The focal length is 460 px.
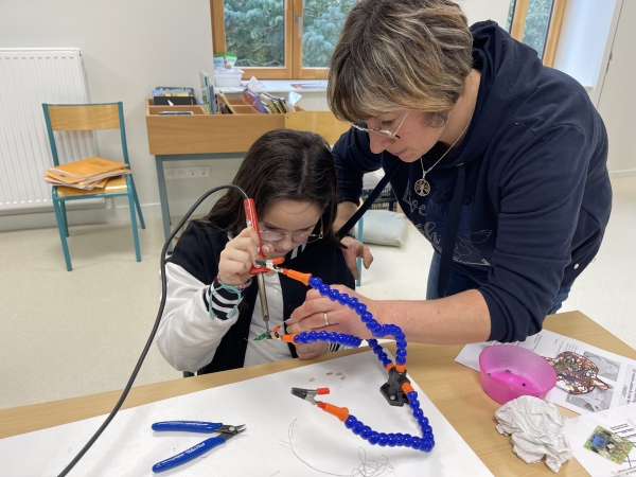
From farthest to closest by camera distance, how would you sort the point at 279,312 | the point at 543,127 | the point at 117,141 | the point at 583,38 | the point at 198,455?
1. the point at 583,38
2. the point at 117,141
3. the point at 279,312
4. the point at 543,127
5. the point at 198,455

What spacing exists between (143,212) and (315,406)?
9.51 feet

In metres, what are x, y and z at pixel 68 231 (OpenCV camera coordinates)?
(-1.70, -0.05, 3.17)

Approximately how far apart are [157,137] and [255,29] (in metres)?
1.56

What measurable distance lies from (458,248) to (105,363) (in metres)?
1.61

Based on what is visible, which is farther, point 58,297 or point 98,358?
point 58,297

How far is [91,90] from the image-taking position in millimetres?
2979

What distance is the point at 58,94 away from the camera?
2.86 m

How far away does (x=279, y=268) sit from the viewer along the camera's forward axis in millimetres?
785

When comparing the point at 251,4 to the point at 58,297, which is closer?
the point at 58,297

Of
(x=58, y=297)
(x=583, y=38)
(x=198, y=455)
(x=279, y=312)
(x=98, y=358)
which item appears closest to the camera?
(x=198, y=455)

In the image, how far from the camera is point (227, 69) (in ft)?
11.3

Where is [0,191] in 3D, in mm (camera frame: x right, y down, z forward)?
(-2008, -298, 2941)

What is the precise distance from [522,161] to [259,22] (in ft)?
10.7

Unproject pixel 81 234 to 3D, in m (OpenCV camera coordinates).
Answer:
(-1.61, -0.03, 3.15)

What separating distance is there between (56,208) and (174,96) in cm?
95

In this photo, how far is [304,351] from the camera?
0.95 meters

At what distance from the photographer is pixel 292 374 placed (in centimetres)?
90

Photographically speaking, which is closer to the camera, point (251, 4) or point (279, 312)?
point (279, 312)

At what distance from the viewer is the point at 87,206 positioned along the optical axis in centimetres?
327

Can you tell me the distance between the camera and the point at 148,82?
306 cm

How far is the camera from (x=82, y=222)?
332 centimetres

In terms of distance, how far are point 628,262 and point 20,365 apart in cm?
351
